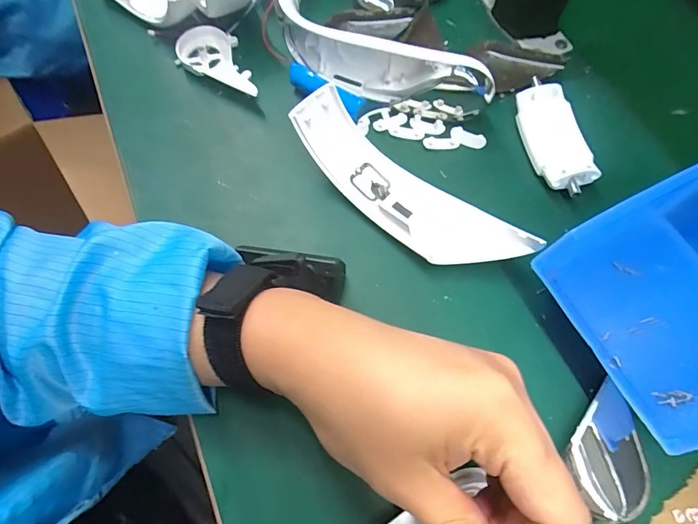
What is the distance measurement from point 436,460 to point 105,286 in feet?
0.592

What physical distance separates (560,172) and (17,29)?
3.103 ft

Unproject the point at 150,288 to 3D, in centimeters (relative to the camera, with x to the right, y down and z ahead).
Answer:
(-9.6, 1.3, 20.8)

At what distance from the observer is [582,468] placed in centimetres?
23.6

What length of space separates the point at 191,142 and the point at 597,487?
14.06 inches

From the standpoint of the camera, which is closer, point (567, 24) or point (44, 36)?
point (567, 24)

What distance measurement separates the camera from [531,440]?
5.72 inches

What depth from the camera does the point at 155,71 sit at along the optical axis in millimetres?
364

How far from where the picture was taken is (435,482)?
165mm

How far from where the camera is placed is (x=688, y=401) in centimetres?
25.5

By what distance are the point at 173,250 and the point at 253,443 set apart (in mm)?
123

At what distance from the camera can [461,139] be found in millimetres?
332

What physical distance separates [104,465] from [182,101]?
271 millimetres

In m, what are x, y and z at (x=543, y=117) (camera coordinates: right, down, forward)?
(0.147, -0.109, 0.322)

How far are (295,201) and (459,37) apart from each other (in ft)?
0.719

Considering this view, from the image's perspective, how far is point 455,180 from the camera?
324 millimetres

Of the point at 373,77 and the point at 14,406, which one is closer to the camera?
the point at 14,406

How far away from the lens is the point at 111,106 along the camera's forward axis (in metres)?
0.346

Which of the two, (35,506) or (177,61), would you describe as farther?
(177,61)

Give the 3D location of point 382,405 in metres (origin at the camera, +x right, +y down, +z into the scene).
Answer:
(0.013, 0.054, 0.162)

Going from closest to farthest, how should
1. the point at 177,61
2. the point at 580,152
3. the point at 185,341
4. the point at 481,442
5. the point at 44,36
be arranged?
the point at 481,442 < the point at 185,341 < the point at 580,152 < the point at 177,61 < the point at 44,36

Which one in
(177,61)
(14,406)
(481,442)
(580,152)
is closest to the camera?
(481,442)

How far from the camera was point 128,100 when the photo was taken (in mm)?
352
